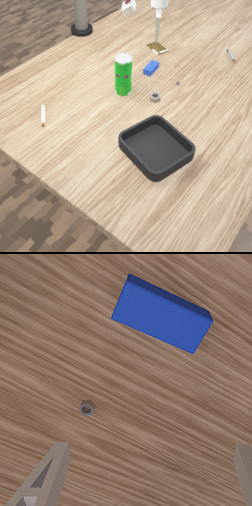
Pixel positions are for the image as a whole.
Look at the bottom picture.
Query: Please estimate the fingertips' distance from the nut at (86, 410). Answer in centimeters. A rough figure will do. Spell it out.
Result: seventeen centimetres
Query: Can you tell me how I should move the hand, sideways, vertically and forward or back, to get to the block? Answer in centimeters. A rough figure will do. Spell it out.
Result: right: one centimetre / up: one centimetre / forward: eleven centimetres
